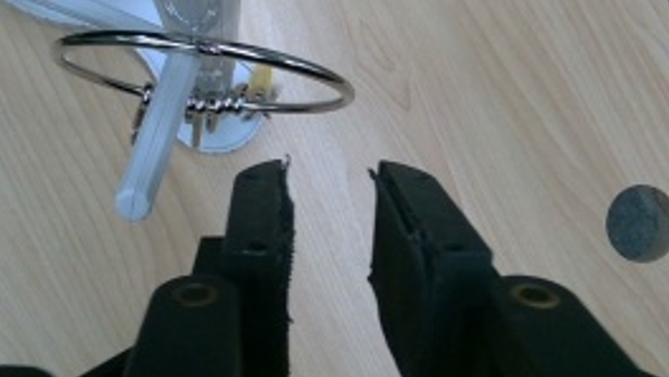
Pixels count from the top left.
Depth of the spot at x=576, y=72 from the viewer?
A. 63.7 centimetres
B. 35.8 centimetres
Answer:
B.
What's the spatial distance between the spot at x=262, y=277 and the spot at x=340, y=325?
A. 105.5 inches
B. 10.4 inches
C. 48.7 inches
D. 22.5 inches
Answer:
B.
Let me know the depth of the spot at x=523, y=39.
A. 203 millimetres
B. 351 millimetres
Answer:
B.
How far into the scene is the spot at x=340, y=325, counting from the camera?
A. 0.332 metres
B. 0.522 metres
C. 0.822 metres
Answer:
A.
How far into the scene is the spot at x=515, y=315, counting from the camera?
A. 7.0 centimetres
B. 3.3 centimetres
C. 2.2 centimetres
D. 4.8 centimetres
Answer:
A.
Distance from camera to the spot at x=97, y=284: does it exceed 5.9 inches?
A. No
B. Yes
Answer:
B.
